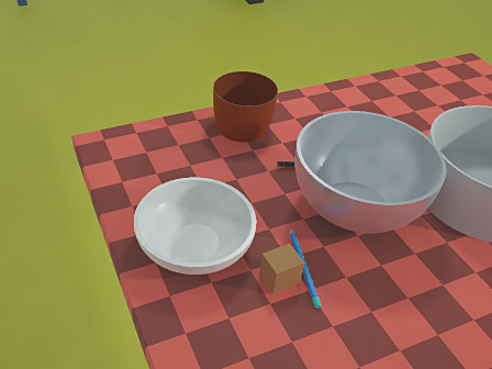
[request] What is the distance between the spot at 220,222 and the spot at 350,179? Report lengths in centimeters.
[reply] 19.1
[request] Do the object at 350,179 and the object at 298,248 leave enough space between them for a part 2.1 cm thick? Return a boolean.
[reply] true
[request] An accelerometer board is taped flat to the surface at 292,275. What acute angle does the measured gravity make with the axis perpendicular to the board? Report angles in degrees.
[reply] 90
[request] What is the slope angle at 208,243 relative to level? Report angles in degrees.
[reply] 0
